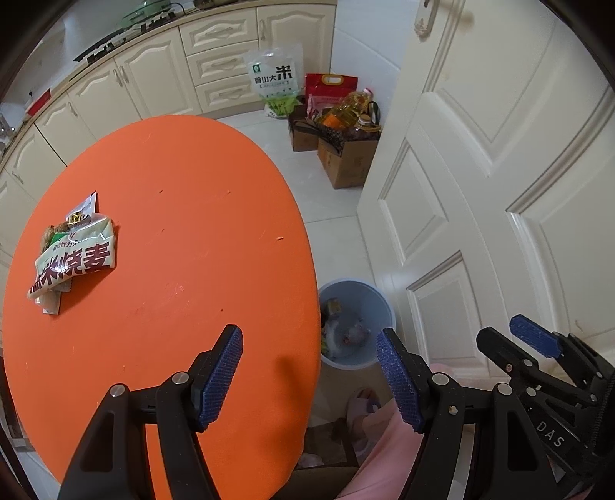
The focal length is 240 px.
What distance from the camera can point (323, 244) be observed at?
3.301 feet

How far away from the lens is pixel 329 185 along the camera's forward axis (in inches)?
43.91

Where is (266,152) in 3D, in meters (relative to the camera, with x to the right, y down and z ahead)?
(-0.226, -0.631, 1.195)

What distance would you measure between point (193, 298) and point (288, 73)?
54.67 inches

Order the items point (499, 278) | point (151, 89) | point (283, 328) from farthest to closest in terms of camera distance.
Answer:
point (151, 89) > point (499, 278) > point (283, 328)

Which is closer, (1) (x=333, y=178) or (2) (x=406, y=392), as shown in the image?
(2) (x=406, y=392)

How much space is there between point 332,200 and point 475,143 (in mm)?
816

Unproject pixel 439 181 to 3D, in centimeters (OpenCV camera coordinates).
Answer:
(26.7, -18.1, 42.6)

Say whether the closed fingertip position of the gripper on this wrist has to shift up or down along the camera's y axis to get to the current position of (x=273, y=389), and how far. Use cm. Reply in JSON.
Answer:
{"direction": "down", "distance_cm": 4.7}

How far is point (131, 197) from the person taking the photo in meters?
0.214

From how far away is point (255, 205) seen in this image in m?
0.208

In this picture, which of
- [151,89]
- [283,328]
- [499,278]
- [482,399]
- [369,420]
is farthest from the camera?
[151,89]

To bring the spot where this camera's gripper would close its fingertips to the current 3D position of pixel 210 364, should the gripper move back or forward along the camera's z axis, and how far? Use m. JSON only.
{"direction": "back", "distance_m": 0.043}

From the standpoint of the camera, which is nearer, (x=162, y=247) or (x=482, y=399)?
(x=482, y=399)

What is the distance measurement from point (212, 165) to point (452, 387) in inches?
10.51

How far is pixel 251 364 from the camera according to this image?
160 mm

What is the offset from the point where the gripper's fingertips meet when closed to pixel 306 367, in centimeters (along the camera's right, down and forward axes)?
(-0.1, 3.2, 2.9)

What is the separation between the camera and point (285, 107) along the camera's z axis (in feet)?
3.973

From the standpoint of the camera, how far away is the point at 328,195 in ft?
3.589

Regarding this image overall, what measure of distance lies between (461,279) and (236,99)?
153.1 centimetres

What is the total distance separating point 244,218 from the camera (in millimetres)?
203

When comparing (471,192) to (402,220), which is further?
(402,220)

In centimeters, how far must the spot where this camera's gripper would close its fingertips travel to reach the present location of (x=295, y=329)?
4.1

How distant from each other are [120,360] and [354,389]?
2.652 ft

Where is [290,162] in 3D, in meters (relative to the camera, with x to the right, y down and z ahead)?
(-0.094, -0.553, 1.168)

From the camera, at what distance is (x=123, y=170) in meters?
0.232

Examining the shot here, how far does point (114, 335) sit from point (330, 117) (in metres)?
1.014
